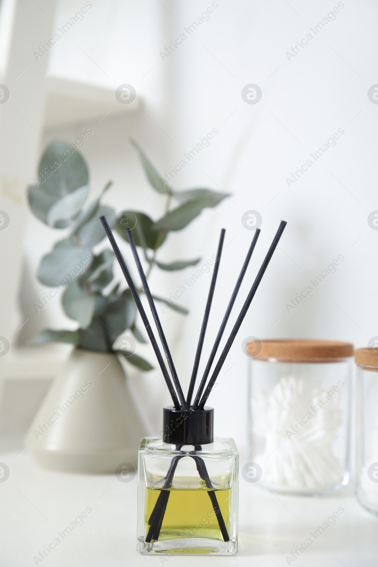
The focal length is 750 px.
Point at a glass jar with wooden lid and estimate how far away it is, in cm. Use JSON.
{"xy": [300, 414], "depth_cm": 61.5}
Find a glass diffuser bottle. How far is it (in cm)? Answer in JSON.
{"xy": [187, 439], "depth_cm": 50.3}
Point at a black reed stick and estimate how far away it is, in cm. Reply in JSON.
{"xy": [140, 310], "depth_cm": 51.2}
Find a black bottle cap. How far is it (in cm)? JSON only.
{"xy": [187, 426], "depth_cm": 50.3}
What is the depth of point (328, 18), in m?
0.70
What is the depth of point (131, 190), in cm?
84.8
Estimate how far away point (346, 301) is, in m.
0.69
